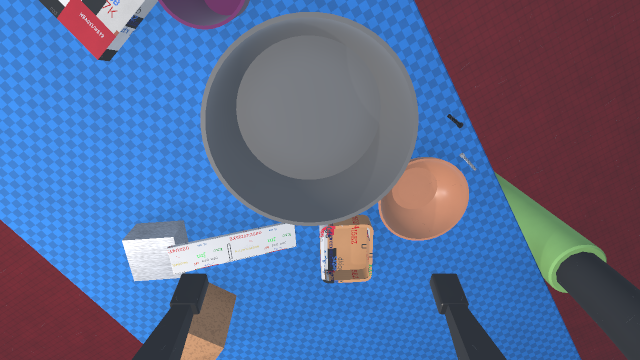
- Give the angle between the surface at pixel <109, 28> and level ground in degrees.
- 12 deg
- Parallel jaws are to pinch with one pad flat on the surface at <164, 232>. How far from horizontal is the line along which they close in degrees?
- 1 deg
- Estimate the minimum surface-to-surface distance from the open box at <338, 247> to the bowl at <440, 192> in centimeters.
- 2 centimeters
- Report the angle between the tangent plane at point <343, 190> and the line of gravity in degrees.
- 13 deg
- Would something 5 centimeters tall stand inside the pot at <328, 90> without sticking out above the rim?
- yes
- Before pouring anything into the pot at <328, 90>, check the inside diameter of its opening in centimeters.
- 21 centimeters
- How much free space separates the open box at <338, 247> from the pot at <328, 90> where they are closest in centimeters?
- 5 centimeters
